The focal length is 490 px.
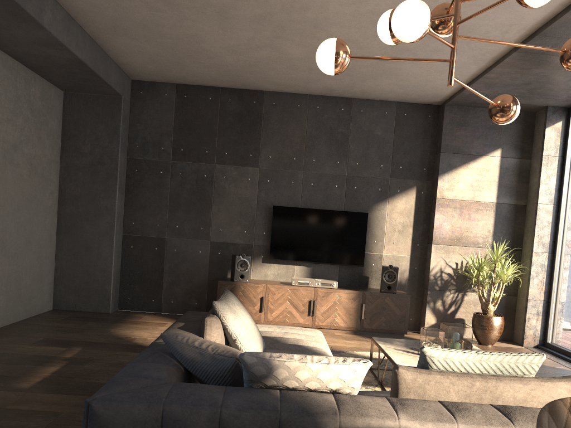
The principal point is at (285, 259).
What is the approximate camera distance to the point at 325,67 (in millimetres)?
2657

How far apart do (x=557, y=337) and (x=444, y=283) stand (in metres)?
1.46

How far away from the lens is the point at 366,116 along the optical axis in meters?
6.54

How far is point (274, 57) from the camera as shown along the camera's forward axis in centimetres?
523

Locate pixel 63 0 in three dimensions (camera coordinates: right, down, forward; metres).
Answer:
(-1.92, -2.23, 4.25)

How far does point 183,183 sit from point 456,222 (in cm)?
364

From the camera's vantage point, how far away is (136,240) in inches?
259

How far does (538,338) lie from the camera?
6.21 meters

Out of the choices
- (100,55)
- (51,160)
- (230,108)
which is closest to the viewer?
(100,55)

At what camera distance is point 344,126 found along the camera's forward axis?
654 cm

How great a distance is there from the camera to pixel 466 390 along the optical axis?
6.56 ft

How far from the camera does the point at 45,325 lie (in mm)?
5361

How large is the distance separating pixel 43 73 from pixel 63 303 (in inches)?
109

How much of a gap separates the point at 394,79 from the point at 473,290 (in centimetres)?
289

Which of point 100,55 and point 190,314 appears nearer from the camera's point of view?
point 190,314

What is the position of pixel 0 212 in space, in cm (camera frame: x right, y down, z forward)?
(-287, -47, 497)

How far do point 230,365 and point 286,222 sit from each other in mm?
4603

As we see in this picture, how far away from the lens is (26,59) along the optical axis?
4999 millimetres

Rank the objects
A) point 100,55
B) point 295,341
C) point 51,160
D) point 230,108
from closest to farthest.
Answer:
point 295,341
point 100,55
point 51,160
point 230,108

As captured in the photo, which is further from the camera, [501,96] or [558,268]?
[558,268]

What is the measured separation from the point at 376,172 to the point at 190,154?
2.48 metres

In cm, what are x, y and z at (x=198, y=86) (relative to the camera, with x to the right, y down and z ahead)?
(-115, -228, 648)

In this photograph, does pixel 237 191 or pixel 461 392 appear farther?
pixel 237 191
